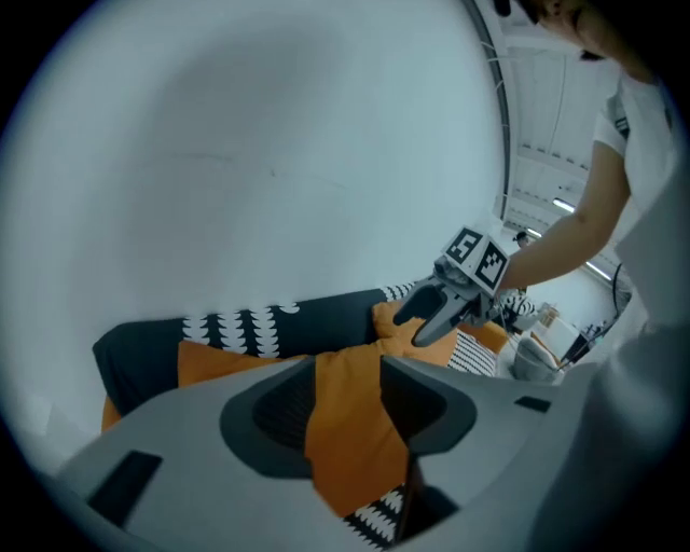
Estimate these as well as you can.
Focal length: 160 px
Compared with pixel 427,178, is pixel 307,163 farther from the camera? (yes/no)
no

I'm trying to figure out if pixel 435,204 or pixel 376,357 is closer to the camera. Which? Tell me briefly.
That's pixel 376,357.

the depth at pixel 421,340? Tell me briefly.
Its depth is about 21.0 cm.

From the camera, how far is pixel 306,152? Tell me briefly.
Close to 26.4 cm.

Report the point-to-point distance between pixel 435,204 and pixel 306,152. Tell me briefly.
63.4 cm or so.

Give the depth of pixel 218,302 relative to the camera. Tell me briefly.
Pixel 218,302 sits about 27.8 cm away.

